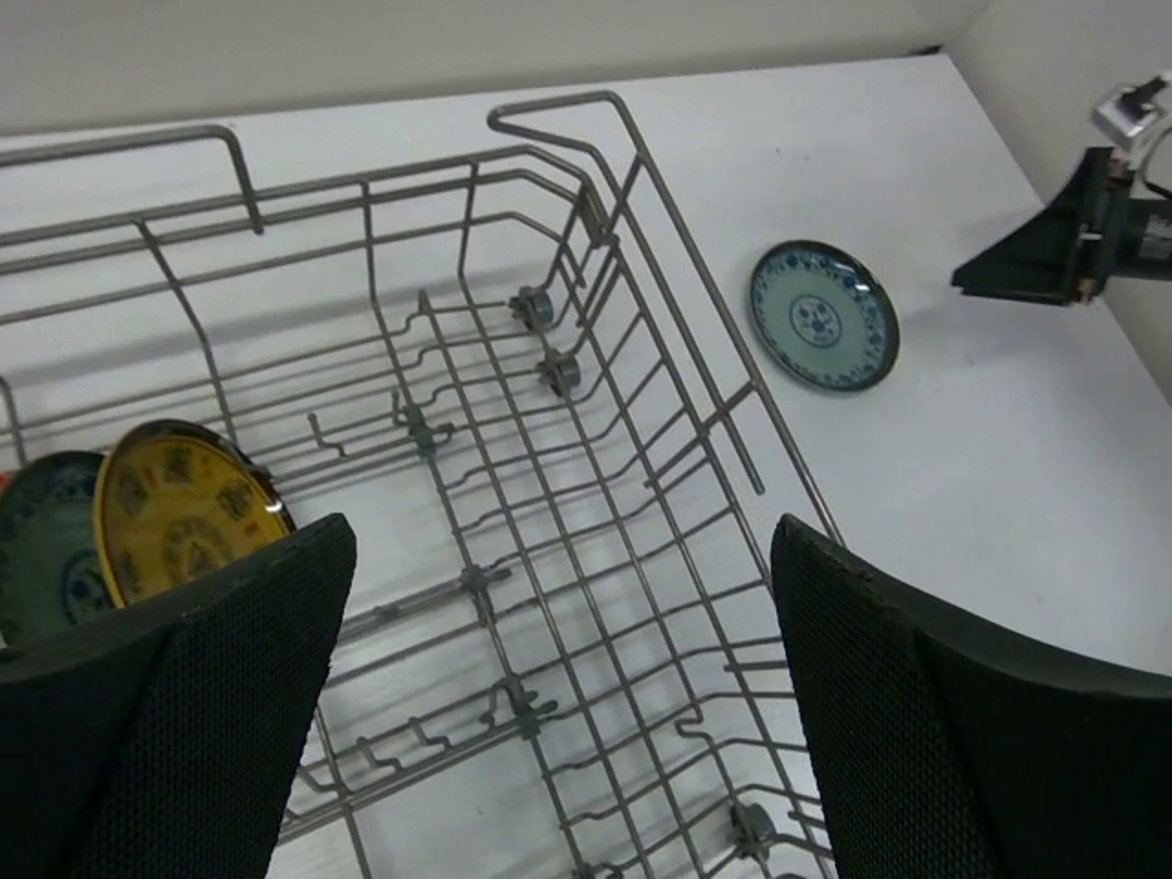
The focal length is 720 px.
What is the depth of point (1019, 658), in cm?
7.8
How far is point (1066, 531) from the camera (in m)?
0.643
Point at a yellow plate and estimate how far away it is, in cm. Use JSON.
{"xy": [185, 504], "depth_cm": 36.3}
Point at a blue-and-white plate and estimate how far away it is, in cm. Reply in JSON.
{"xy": [824, 315], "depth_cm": 64.5}
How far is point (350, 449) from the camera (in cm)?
48.1
